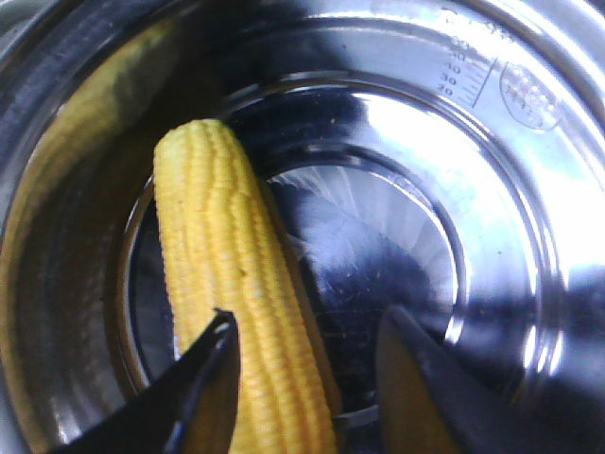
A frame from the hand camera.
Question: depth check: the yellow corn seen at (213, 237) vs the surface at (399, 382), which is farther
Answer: yellow corn seen at (213, 237)

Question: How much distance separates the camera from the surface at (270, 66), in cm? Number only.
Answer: 21.1

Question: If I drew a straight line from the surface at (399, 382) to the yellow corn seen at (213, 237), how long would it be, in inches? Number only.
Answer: 4.0

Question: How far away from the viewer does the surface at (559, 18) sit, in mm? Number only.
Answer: 139

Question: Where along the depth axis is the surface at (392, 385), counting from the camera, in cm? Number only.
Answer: 9.6

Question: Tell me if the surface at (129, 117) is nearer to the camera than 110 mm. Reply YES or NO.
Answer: NO

